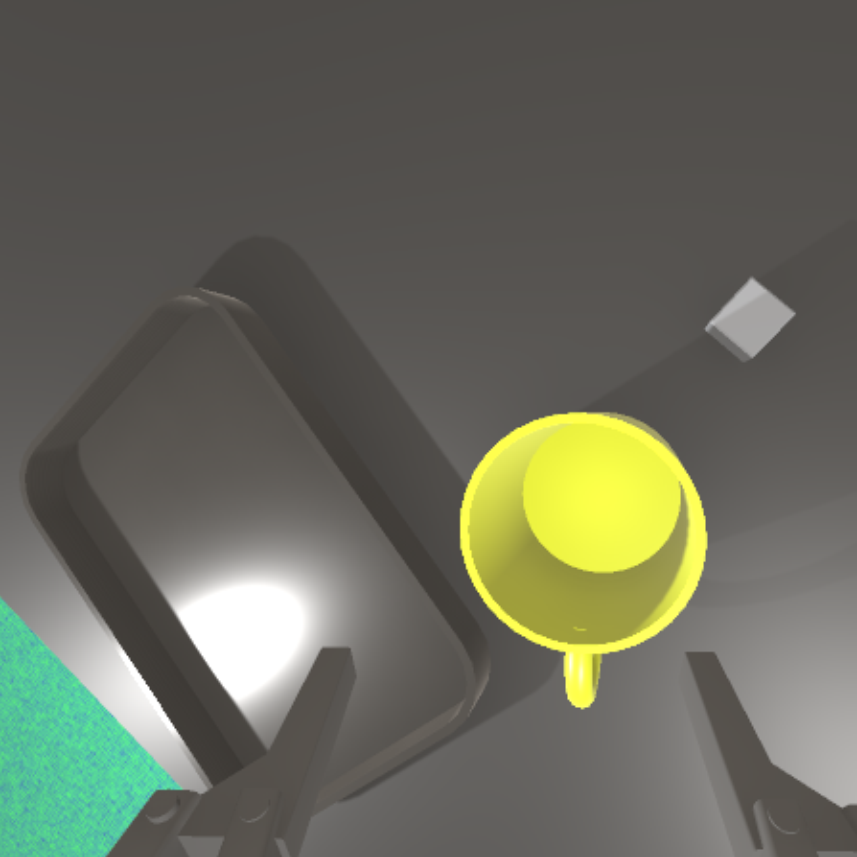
Q1. need to line up on the block at (x=748, y=321), how much each way
[a] 9.1 cm left and 4.5 cm down
[b] 9.1 cm left and 4.5 cm up
[c] 9.1 cm right and 4.5 cm down
[d] 9.1 cm right and 4.5 cm up
A1. [d]

Q2. To get my fingers lined up with the mug at (x=583, y=537), which way and how far do I move sideways?
[a] 3.3 cm left
[b] 3.3 cm right
A2. [b]

Q3. How much should the claw move across and up or down to aim at point (x=158, y=721)?
[a] 23.4 cm left and 22.1 cm down
[b] 23.4 cm right and 22.1 cm up
[c] 23.4 cm right and 22.1 cm down
[d] 23.4 cm left and 22.1 cm up
A3. [a]

Q4. How far does the tray at (x=246, y=549) sit to either side of the jaws?
[a] 15.7 cm left
[b] 15.7 cm right
A4. [a]

Q5. Estimate the distance between the camera and the mug at (x=583, y=537).
[a] 25.7 cm
[b] 10.4 cm
[c] 16.3 cm
[d] 40.6 cm
A5. [a]

